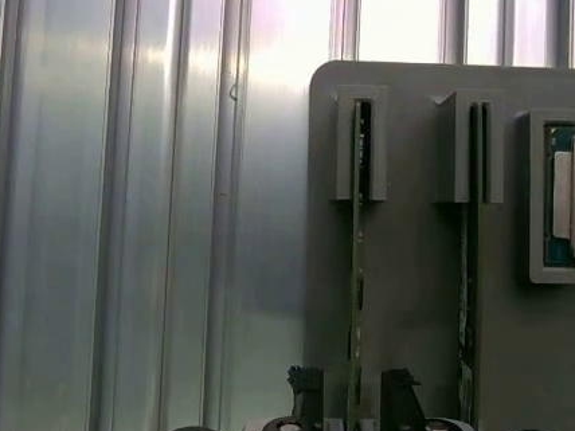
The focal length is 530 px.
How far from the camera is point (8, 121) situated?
0.20 meters

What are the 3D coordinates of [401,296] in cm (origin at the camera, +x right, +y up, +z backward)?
(3.9, -2.8, -18.1)

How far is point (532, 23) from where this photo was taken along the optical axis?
186mm

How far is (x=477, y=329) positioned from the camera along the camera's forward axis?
166 mm

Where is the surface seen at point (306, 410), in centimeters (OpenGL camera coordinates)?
(0.4, -4.3, -11.8)

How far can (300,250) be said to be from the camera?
18.7 cm

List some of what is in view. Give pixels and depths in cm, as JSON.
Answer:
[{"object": "ram", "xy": [359, 250], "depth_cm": 16.3}, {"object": "grey holder", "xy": [417, 316], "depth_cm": 18.1}]

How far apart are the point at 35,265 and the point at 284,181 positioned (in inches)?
3.63

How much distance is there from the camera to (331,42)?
0.619 feet

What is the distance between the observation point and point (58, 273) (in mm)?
193

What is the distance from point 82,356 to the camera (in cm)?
19.2

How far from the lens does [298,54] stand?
188 mm

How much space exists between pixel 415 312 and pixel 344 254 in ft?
0.10

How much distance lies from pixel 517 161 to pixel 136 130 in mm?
135

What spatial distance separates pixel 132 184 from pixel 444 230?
4.37 inches
